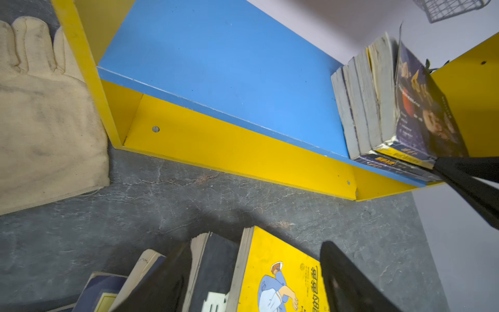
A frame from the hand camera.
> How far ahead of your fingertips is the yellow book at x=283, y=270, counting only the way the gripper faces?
about 8.6 cm
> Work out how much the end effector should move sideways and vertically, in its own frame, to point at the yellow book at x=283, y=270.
right 4.5 cm / down 15.3 cm
